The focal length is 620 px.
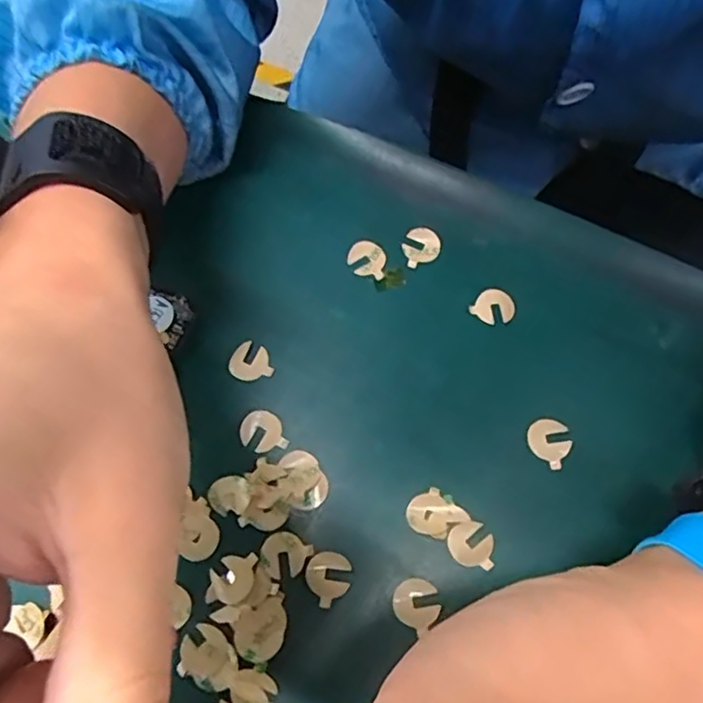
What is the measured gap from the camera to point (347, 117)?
1.682 feet

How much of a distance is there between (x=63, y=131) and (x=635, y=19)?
0.222 m

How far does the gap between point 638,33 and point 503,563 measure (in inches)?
8.75

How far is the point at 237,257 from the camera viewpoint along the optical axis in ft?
0.949

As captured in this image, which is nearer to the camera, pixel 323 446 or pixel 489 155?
pixel 323 446

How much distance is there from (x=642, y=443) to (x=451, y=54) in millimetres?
249

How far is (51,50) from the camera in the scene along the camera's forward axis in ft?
0.741

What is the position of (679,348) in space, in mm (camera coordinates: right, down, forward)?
(146, -1, 275)

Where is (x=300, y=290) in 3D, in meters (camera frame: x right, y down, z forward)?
(-0.024, -0.029, 0.287)

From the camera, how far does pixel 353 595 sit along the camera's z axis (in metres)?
0.238

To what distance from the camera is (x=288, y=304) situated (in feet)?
0.930

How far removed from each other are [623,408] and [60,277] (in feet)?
0.733

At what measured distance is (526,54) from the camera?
0.298 m

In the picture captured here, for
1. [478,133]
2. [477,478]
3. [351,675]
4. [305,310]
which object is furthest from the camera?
[478,133]

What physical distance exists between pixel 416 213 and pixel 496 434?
113 mm

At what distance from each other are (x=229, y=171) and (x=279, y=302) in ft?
0.238

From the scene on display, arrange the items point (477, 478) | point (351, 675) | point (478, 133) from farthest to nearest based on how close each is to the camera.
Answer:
point (478, 133)
point (477, 478)
point (351, 675)

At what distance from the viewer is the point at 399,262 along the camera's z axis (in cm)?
29.3

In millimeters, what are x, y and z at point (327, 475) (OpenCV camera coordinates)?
(-10, 51, 256)

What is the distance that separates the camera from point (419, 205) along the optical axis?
0.994ft

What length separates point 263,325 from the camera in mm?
279

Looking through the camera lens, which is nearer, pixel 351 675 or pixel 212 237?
pixel 351 675

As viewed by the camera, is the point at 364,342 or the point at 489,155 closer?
the point at 364,342
